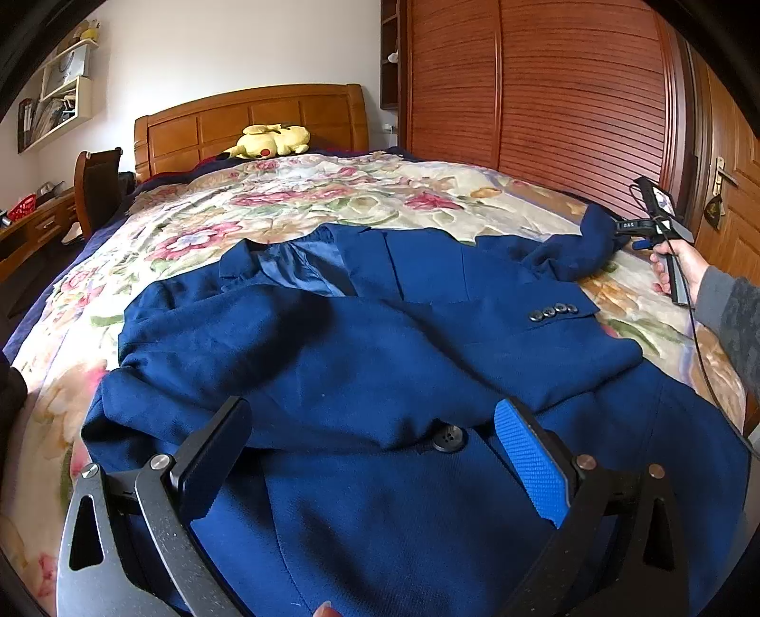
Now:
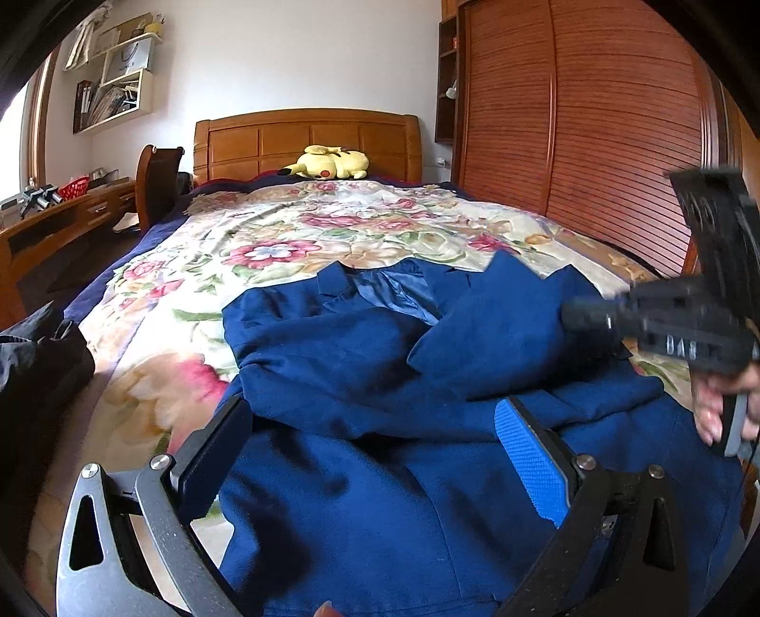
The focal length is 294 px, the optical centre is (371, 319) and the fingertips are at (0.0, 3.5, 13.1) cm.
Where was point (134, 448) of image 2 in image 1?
[50, 462]
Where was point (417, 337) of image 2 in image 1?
[297, 315]
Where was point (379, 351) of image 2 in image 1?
[248, 337]
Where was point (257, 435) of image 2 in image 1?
[117, 444]
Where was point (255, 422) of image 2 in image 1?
[116, 429]
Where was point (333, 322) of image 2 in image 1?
[210, 308]
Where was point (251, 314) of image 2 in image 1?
[145, 311]
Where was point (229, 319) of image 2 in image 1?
[128, 318]
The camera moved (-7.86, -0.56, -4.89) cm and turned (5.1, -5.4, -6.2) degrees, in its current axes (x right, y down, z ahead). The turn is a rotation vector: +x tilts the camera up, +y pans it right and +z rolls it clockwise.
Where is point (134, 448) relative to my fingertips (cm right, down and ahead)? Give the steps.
In image 1: (50, 462)
Lens distortion: too large to triangulate
Depth by eye ≈ 16.8 cm
Right of the camera ≈ -19.9 cm
Down from the camera ≈ 10.8 cm
Offset = (right, down, depth) - fingertips = (-19.9, 10.8, 16.8) - (0.0, 3.5, 13.1) = (-19.9, 7.3, 3.7) cm
Would closing now pinch that exact spot? no
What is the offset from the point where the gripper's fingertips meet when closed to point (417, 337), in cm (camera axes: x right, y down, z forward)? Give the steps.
In image 1: (297, 315)
Lens distortion: small
Corrected for the turn = (297, 315) rotated by (-5.1, 5.4, 6.2) degrees = (325, 335)
Parallax in x = 325 - 417 = -92 px
Pixels from centre = 325 - 371 = -46 px
Depth = (focal length × move right - pixels from centre × move ahead) / parallax = (294 × (-7.86) - (-46) × (-4.89)) / (-92) = (-2310.84 - 224.94) / (-92) = -2535.78 / (-92) = 27.6 cm
Right of the camera = (x - centre x) × depth / focal length = (417 - 371) × 27.6 / 294 = 4.3 cm
Down from the camera = (y - centre y) × depth / focal length = (337 - 319) × 27.6 / 294 = 1.7 cm
Offset = (right, down, depth) - fingertips = (4.3, 1.7, 27.6) - (0.0, 3.5, 13.1) = (4.3, -1.8, 14.5) cm
Would closing now pinch that exact spot? no
